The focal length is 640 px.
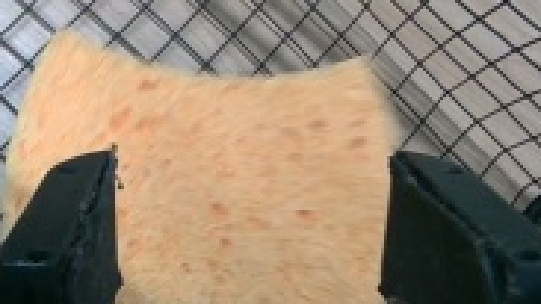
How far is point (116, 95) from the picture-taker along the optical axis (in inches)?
6.52

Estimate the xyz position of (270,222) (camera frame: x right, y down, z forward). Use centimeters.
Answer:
(0.0, 1.8, 16.5)

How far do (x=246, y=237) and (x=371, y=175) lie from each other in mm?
38

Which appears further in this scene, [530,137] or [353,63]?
[530,137]

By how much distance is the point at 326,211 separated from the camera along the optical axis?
0.556ft

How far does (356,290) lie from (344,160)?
0.034 metres

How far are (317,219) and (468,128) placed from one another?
0.244 feet

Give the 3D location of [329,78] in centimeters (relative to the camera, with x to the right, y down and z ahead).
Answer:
(1.6, -2.0, 18.0)

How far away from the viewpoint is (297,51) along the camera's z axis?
0.685ft

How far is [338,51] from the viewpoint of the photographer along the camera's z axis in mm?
212

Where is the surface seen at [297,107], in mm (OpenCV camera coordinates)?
(7, -12, 175)

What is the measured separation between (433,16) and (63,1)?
0.398 ft

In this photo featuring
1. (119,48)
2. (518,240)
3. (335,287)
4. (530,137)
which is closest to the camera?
(518,240)

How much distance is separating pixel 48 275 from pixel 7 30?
0.478ft

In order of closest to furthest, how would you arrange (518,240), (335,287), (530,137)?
(518,240) < (335,287) < (530,137)

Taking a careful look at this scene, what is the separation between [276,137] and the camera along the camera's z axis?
0.561 ft

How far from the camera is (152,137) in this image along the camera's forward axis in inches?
6.49

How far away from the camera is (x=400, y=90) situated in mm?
215

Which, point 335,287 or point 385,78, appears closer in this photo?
point 335,287

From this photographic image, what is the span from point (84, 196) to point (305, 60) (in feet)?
0.445

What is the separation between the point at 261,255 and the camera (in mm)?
164

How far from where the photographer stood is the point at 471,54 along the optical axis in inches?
8.77
